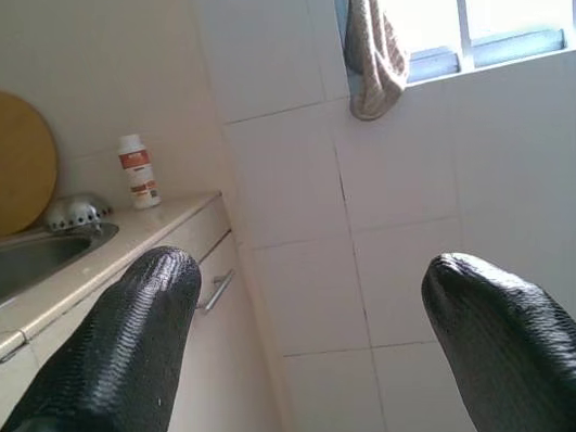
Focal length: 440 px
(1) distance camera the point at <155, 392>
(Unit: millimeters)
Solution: The point at <155, 392> sits about 72 mm away.
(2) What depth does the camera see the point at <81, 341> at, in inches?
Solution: 2.4 in or so.
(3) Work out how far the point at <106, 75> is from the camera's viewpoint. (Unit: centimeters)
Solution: The point at <106, 75> sits about 82.1 cm away.
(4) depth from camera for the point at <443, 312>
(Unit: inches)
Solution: Somewhere near 3.7 in.
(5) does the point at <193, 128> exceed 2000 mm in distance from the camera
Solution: no
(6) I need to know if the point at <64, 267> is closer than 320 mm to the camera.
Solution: no
